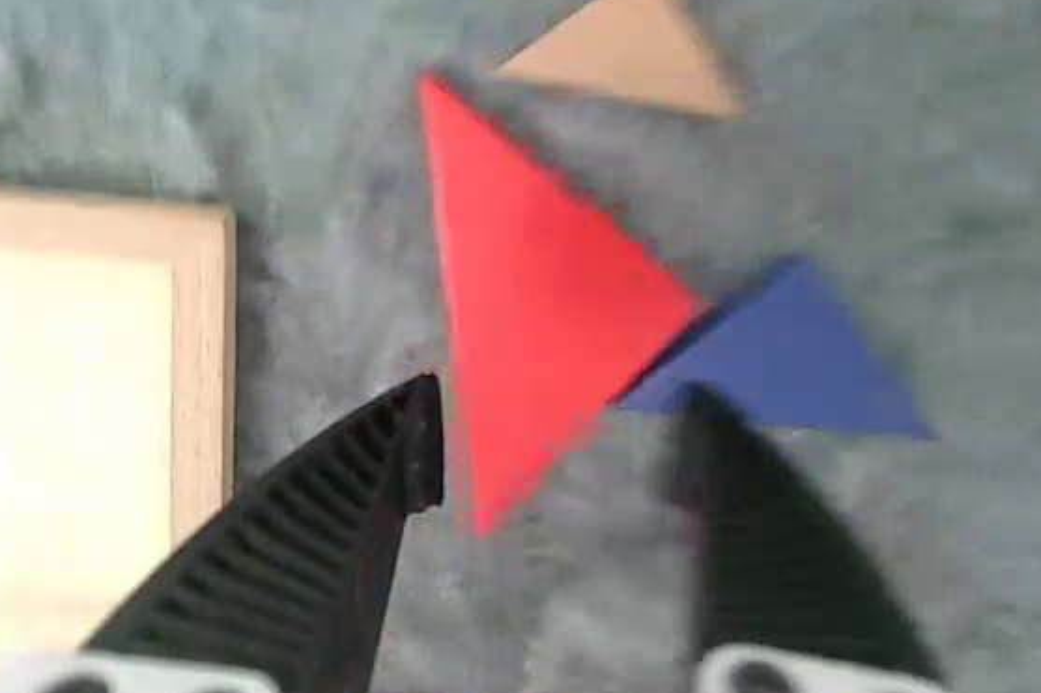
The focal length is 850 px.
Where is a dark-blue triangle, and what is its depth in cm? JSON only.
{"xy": [782, 348], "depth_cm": 17.4}
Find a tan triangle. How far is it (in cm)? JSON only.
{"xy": [632, 47], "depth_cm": 15.8}
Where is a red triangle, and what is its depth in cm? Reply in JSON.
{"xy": [561, 309], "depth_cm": 16.9}
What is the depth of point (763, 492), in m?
0.10
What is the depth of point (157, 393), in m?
0.18
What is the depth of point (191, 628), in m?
0.08
